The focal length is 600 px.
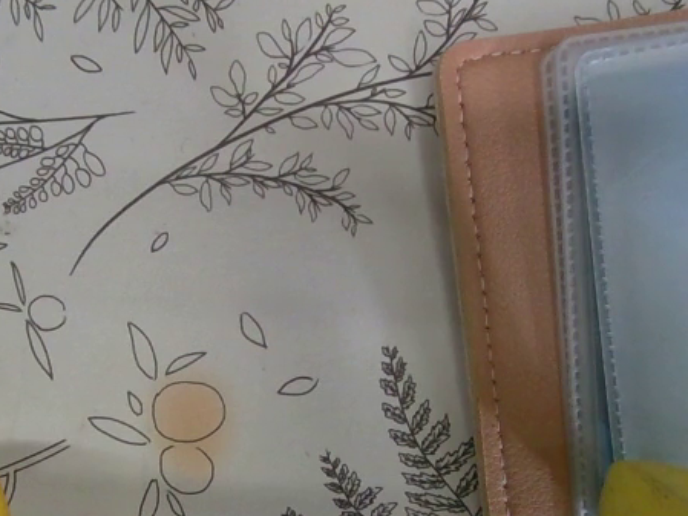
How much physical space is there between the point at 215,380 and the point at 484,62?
0.070 meters

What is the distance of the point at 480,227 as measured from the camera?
0.100m

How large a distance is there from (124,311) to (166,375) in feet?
0.044

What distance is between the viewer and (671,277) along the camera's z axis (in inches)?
3.86

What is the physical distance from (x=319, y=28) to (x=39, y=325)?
0.233 ft

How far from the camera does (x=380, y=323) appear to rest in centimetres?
10.2

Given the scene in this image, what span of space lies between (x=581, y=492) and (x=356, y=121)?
0.072 metres

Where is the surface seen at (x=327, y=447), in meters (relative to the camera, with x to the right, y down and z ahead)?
(-0.003, 0.033, 0.101)

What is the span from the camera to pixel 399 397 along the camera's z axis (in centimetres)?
10.2

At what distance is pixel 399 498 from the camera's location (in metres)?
0.102

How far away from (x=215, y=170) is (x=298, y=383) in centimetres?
3.9

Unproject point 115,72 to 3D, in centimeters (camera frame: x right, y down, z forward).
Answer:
(-4.0, -3.2, 10.2)

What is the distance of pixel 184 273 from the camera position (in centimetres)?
10.1

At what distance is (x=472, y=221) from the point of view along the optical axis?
10.0 cm

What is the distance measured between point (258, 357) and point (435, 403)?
0.103 feet

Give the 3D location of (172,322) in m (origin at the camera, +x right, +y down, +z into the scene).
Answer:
(-0.030, 0.011, 0.101)

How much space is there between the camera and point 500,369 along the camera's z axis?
100 millimetres

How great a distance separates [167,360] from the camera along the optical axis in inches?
3.98
